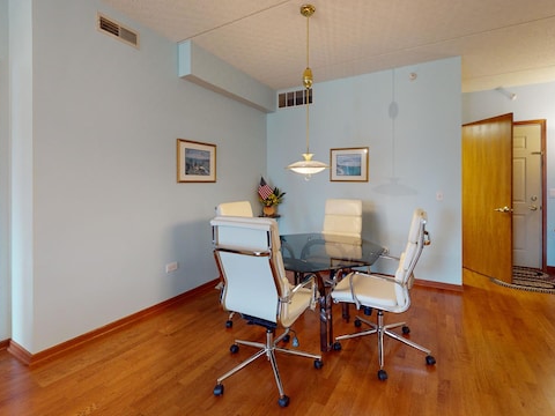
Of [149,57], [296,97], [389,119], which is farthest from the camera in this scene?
[296,97]

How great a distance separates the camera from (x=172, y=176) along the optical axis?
3.41 meters

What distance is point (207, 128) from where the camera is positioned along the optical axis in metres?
3.85

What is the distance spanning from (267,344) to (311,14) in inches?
109

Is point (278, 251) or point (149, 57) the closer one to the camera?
point (278, 251)

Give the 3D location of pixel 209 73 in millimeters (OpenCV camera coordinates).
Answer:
(-768, -1578, 3591)

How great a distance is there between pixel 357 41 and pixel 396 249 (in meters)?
2.58

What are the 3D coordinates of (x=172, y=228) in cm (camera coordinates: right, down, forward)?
(-113, 22, 343)

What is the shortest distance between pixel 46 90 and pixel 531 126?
229 inches

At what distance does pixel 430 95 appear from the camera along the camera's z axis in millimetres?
3575

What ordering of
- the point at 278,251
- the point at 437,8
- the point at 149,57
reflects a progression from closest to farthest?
the point at 278,251
the point at 437,8
the point at 149,57

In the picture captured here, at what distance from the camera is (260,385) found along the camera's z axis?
1.96 meters

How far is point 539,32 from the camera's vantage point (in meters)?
2.76

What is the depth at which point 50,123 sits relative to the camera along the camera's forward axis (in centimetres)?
241

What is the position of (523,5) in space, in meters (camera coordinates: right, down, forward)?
(2.12, -1.75, 2.37)

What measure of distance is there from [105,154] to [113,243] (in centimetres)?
79

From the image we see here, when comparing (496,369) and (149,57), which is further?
(149,57)

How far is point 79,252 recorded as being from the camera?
2.60 meters

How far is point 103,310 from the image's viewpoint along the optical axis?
2762 millimetres

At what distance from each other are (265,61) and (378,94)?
5.12 feet

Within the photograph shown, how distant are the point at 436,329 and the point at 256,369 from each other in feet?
5.35

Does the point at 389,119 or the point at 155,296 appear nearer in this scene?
the point at 155,296

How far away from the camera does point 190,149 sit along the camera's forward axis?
3.59m
